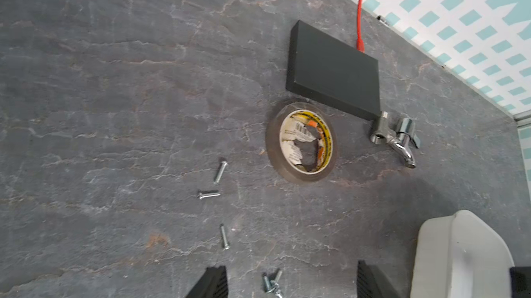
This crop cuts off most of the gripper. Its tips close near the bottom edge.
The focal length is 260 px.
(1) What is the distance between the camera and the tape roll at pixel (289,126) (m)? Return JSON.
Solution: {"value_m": 0.345}
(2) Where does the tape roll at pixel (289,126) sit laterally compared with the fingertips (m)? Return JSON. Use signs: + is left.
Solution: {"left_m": -0.002}
